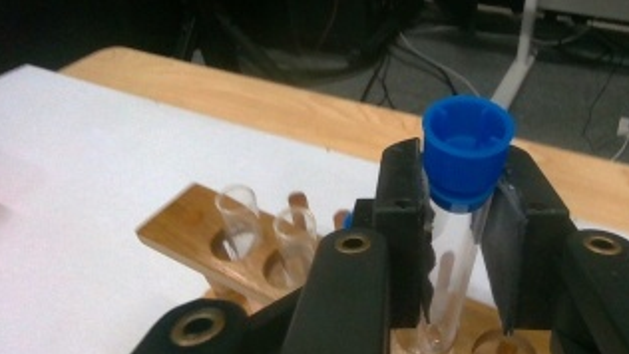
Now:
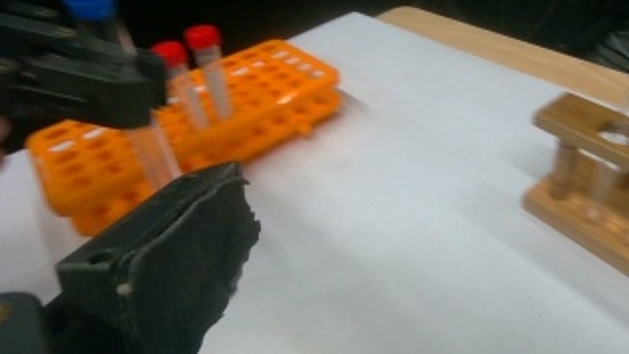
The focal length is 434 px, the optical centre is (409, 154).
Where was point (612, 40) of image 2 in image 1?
[402, 40]
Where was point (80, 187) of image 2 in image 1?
out of view
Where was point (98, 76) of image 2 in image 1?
out of view
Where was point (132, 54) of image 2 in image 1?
moved
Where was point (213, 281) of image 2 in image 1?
on the gripper
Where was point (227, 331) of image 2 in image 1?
out of view
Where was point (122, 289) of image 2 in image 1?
moved
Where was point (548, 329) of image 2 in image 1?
out of view
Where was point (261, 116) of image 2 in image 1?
out of view
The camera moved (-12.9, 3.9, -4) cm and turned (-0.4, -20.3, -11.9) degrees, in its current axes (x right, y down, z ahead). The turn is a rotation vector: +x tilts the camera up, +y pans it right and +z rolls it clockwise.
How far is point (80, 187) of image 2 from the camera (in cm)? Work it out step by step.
In image 1: out of view, so can't triangulate
Depth ~ 30.5 cm
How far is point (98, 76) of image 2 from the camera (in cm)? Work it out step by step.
In image 1: out of view, so can't triangulate
Depth ~ 16.2 cm
